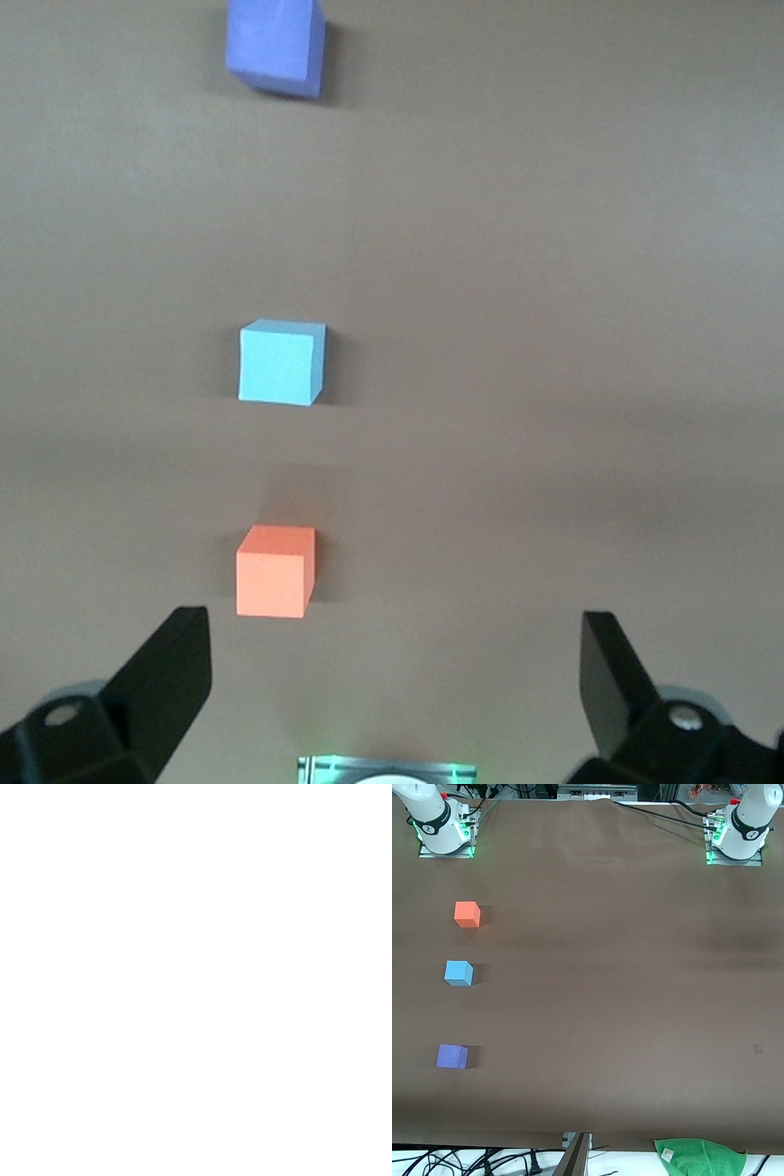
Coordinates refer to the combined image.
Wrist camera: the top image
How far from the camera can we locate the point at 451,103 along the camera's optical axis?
52.8 centimetres

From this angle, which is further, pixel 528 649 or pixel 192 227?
pixel 528 649

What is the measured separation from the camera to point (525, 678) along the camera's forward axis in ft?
2.156

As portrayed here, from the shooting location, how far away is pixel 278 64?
1.553ft

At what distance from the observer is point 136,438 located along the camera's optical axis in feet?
2.010

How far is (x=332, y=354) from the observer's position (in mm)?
585

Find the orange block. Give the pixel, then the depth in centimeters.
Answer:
[275, 571], 57.6 centimeters

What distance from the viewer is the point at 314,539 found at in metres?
0.619

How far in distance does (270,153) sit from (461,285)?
0.197 m

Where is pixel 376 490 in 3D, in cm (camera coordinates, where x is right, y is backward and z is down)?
(-1.4, -61.4, 9.5)

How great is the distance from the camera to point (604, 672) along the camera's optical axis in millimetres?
123

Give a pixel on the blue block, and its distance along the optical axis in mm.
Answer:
(282,361), 521 mm

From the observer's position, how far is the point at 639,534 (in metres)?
0.613

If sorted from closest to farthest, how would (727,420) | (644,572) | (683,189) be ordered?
(683,189), (727,420), (644,572)

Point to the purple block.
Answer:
[276,42]

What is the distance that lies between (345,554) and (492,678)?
210 mm

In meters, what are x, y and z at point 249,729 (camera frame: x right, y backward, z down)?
(-0.152, -0.685, 0.362)

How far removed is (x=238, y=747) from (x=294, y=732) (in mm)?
65

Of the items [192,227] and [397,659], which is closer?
[192,227]

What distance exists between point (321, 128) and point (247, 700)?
0.573 m
